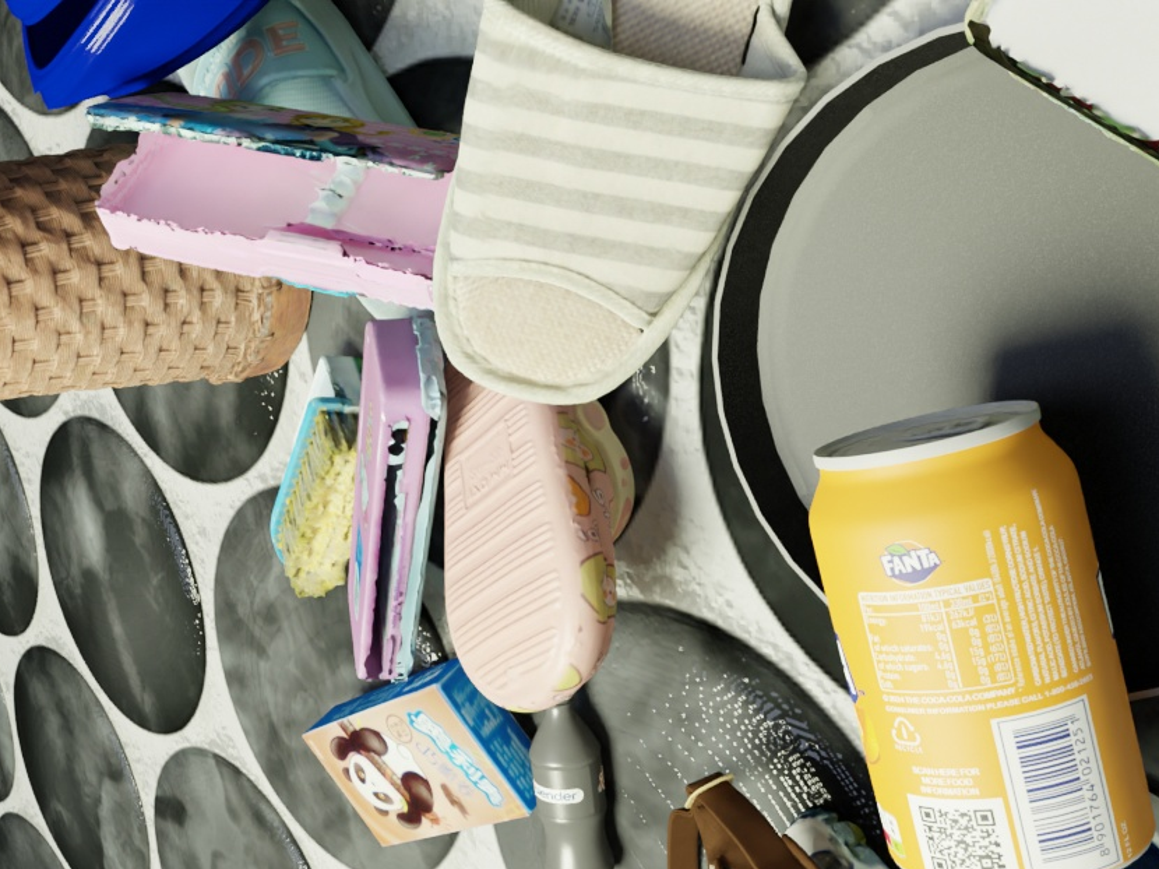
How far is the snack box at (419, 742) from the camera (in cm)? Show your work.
Edges: (343, 795), (519, 725)
True size across the line of sight ≈ 10.8 cm
Size in pixels = √((519 − 343)² + (795 − 725)²) = 189 px
Focal length ≈ 1280 px
Depth = focal length × true size ÷ size in pixels = 1280 × 10.8 ÷ 189 = 73.1 cm
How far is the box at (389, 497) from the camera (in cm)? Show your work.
Edges: (408, 317), (384, 680)
True size across the line of sight ≈ 18.7 cm
Size in pixels = √((408 − 384)² + (680 − 317)²) = 364 px
Depth = focal length × true size ÷ size in pixels = 1280 × 18.7 ÷ 364 = 65.8 cm
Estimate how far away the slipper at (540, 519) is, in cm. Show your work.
Edges: (529, 401), (529, 712)
True size across the line of sight ≈ 14.3 cm
Size in pixels = 712 − 401 = 311 px
Depth = focal length × true size ÷ size in pixels = 1280 × 14.3 ÷ 311 = 58.9 cm
